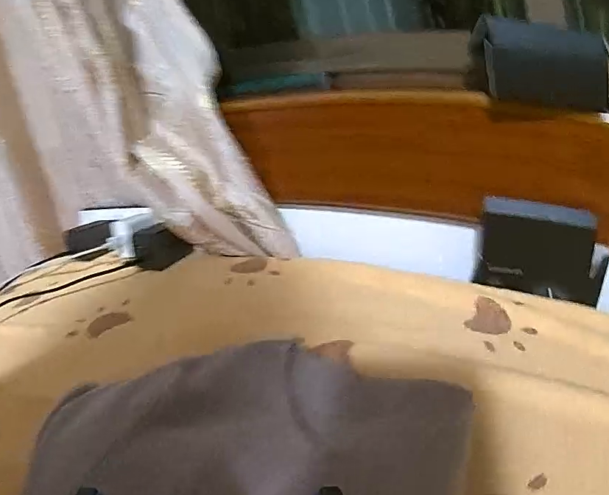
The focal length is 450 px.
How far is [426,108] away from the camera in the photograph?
372mm

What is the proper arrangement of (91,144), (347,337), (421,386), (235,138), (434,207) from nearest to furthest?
(421,386), (347,337), (434,207), (235,138), (91,144)

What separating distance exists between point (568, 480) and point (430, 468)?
0.087 meters

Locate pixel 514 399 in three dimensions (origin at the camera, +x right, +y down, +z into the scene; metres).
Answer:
(0.138, 0.085, 0.258)

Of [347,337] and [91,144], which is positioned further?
[91,144]

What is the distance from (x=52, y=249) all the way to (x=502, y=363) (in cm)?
66.8

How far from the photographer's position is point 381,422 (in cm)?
23.3

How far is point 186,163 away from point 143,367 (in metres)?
0.228

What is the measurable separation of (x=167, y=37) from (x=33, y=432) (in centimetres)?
42.9

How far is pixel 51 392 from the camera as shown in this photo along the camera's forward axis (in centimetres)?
29.7

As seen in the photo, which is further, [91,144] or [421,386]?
[91,144]

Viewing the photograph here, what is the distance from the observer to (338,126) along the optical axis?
1.376 feet

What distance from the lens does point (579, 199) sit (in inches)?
13.20

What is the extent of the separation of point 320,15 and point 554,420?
1.766 feet

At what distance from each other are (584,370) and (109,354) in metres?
0.372

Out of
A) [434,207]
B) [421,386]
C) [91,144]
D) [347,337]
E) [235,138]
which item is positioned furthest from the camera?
[91,144]

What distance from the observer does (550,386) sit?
266 mm

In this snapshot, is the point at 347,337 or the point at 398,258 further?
the point at 398,258

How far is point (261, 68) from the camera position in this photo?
1.761 feet

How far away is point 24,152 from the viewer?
60.2 centimetres

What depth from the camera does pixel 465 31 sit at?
1.506ft

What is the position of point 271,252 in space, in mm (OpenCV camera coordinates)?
(-35, 5, 491)

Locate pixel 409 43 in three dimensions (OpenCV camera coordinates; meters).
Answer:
(0.126, -0.236, 0.472)
